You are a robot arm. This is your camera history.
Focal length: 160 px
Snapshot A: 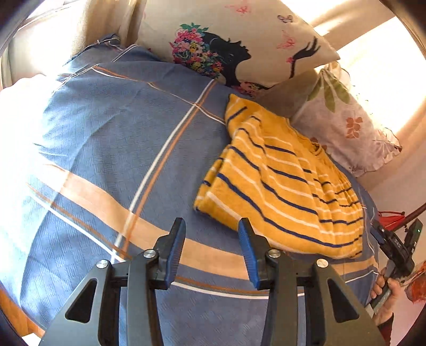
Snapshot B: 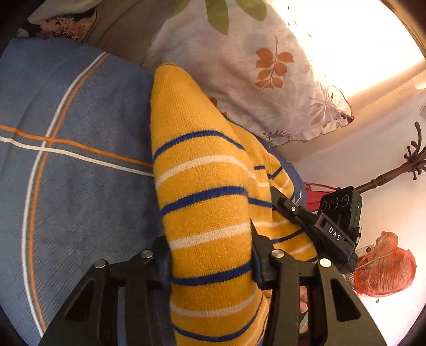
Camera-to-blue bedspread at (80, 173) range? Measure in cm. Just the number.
9.6
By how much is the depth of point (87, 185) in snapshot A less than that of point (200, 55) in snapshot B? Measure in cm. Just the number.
5.8
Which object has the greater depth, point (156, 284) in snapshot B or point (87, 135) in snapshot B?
point (87, 135) in snapshot B
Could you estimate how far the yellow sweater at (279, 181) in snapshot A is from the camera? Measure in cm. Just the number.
21.6
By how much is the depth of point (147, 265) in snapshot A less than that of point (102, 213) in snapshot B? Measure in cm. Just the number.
3.7
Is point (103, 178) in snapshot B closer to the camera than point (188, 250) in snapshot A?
yes
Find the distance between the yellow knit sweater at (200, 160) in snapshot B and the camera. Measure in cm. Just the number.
9.6
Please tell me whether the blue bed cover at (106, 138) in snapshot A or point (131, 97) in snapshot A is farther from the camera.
point (131, 97) in snapshot A
